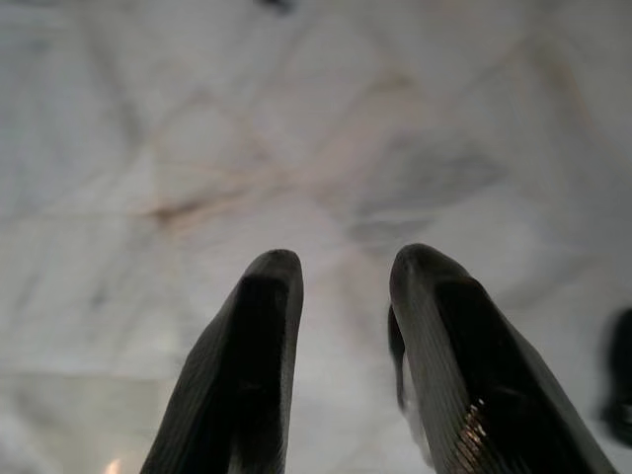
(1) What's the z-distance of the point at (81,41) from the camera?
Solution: 83.9 centimetres
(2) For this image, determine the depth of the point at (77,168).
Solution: 83.6 centimetres
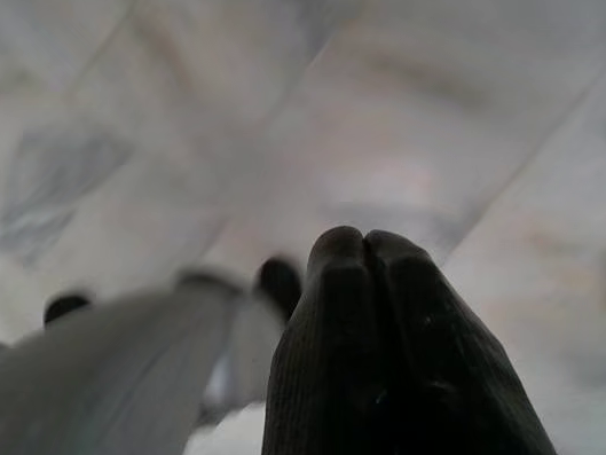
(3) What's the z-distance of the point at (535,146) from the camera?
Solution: 63.0 centimetres
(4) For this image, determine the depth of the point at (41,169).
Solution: 69.4 centimetres
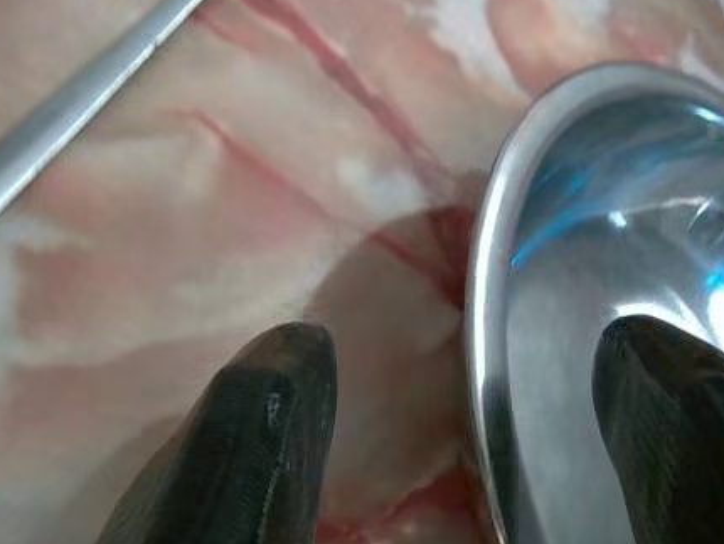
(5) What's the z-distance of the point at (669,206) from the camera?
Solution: 18.6 centimetres
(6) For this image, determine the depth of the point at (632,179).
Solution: 17.9 centimetres
